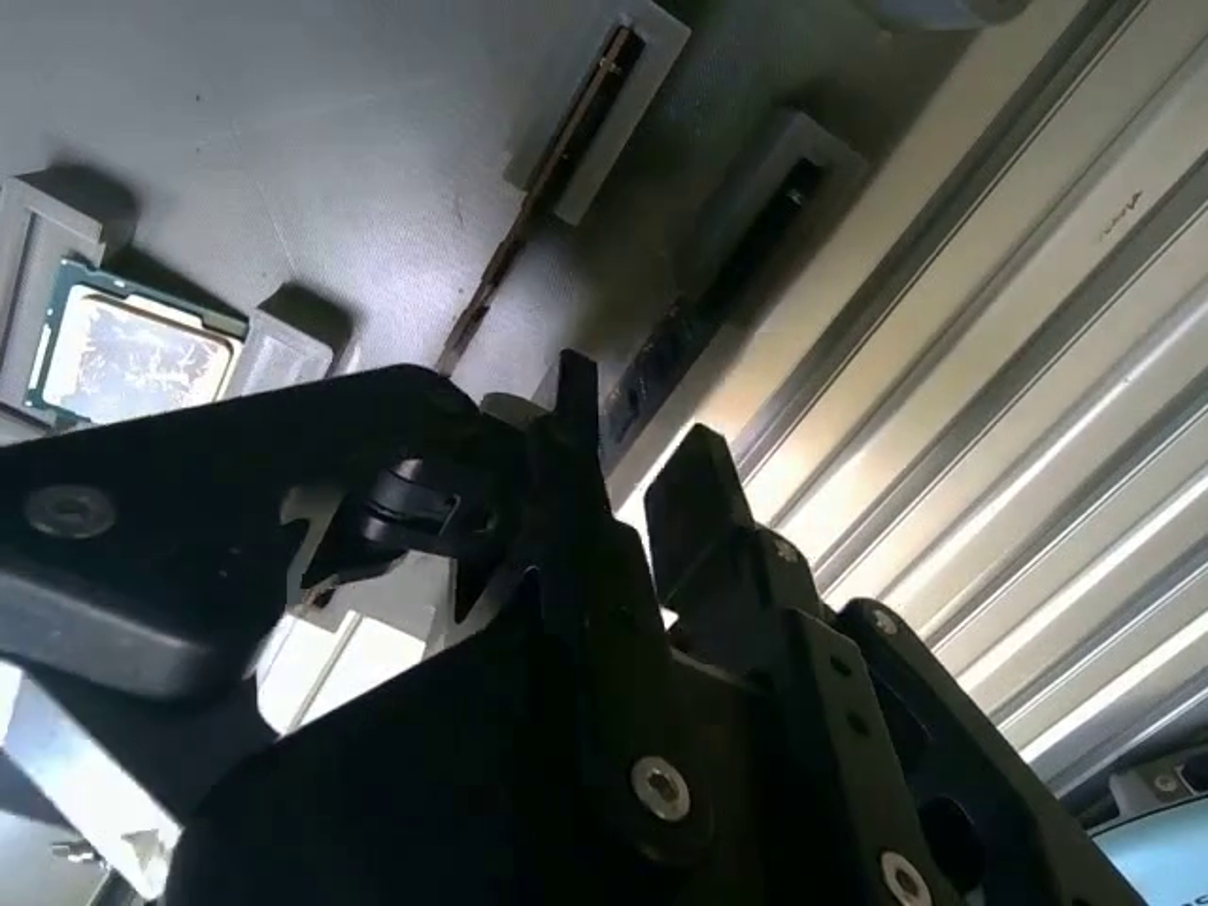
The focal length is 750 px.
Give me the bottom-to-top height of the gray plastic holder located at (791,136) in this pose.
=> about 2.3 cm
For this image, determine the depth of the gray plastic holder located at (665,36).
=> about 11.4 cm
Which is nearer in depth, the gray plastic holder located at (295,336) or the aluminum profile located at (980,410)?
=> the gray plastic holder
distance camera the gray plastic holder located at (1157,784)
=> about 22.0 cm
